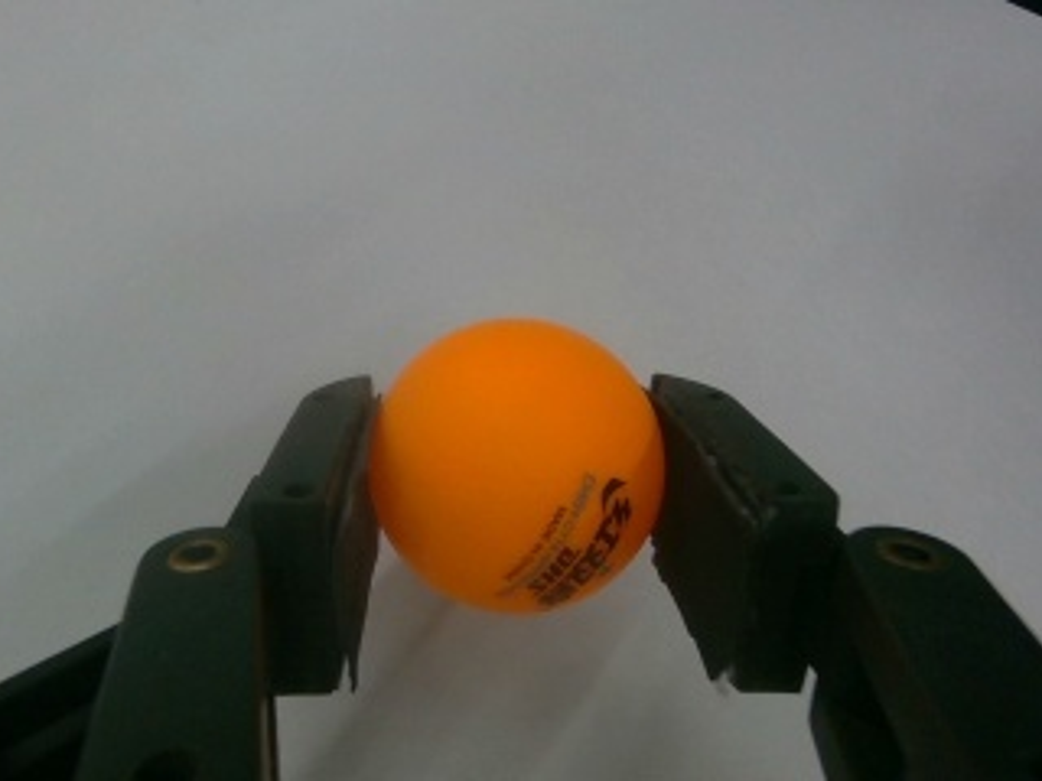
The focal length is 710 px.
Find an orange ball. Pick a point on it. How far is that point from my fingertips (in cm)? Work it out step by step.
Where the fingertips would meet: pixel (503, 437), depth ≈ 11.4 cm
Orange ball: pixel (516, 444), depth ≈ 6.9 cm
Ahead = object depth − fingertip depth = 6.9 − 11.4 = -4.5 cm
Right of the fingertips ≈ -0.2 cm
Down from the fingertips ≈ -0.2 cm
Distance = √(ahead² + right² + down²) = √((-4.5)² + (-0.2)² + (-0.2)²) = 4.5 cm
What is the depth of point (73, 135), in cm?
18.3
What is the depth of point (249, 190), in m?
0.180
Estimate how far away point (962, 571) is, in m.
0.062
